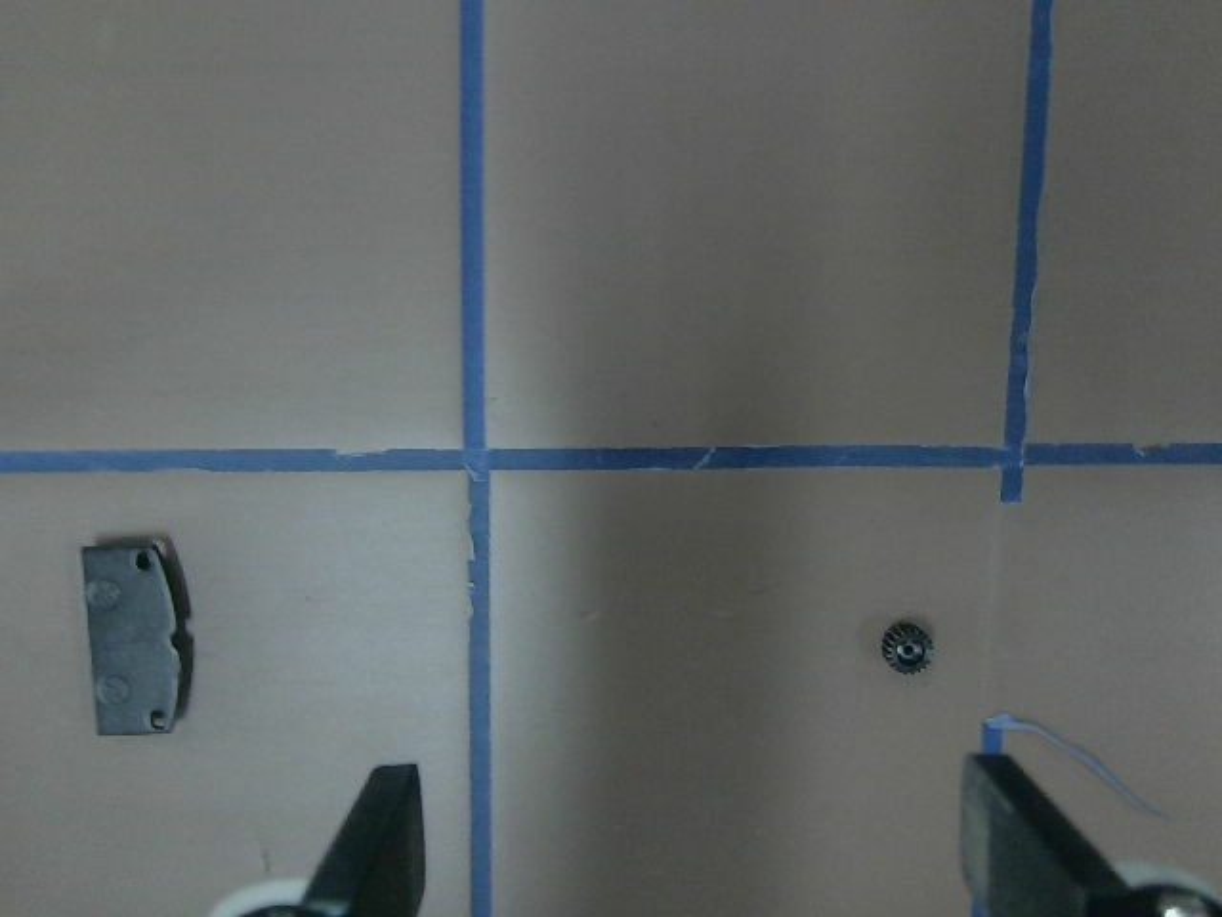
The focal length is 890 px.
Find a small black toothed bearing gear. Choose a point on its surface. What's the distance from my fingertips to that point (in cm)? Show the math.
Where the fingertips would meet: pixel (684, 779), depth ~ 16.0 cm
Small black toothed bearing gear: pixel (905, 640), depth ~ 40.6 cm
Ahead = object depth - fingertip depth = 40.6 - 16.0 = 24.6 cm
Right of the fingertips ~ 12.0 cm
Down from the fingertips ~ 2.4 cm
Straight-line distance = sqrt(ahead**2 + right**2 + down**2) = sqrt(24.6**2 + 12.0**2 + 2.4**2) = 27.5 cm
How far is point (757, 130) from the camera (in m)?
0.384
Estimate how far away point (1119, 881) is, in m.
0.111
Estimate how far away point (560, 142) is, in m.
0.384
